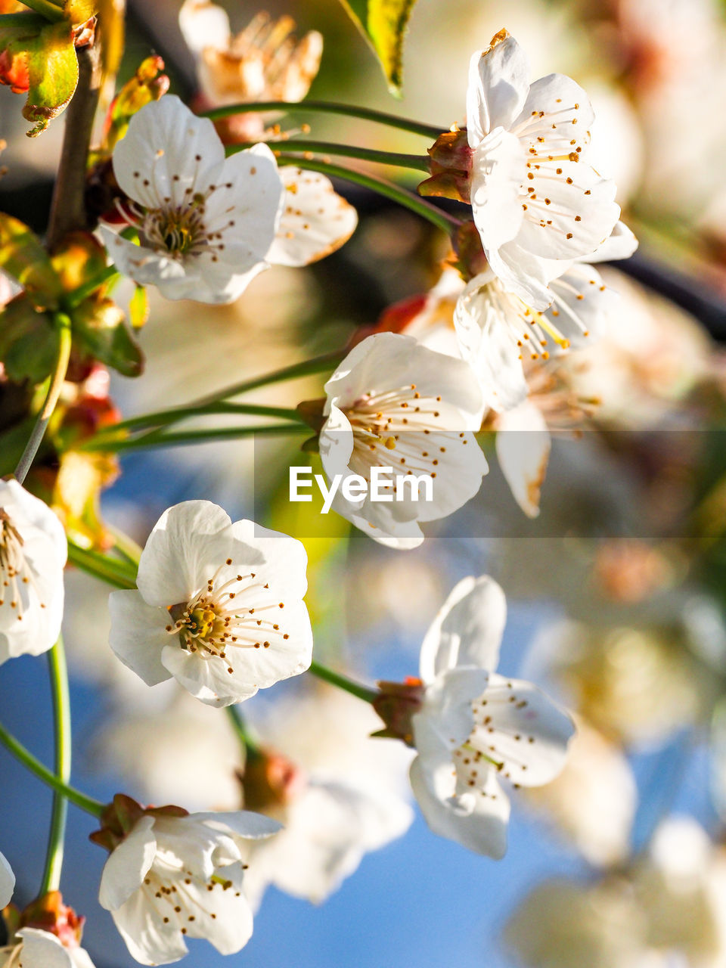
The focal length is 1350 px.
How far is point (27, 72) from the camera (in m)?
0.11
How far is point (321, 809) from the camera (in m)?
0.18
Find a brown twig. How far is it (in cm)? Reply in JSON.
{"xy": [76, 149], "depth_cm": 12.9}
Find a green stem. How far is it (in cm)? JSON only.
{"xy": [59, 767], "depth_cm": 13.6}
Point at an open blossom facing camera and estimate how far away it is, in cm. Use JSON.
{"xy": [478, 723], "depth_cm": 14.6}
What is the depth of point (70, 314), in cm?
13.3
